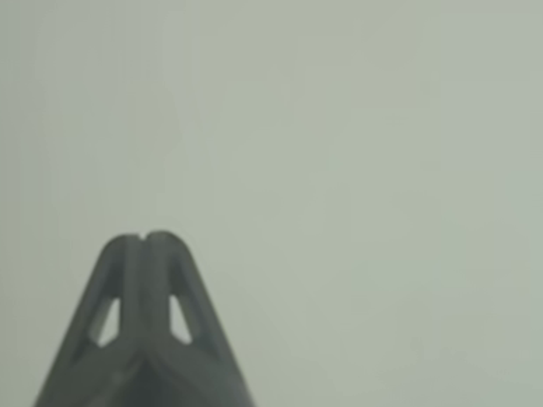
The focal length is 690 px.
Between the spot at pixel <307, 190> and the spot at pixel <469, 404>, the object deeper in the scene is the spot at pixel <469, 404>.
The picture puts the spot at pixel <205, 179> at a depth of 670 millimetres.
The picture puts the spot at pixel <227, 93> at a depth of 622 millimetres.
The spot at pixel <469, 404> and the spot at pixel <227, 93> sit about 488 millimetres from each other.
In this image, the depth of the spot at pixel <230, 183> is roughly 676 millimetres.
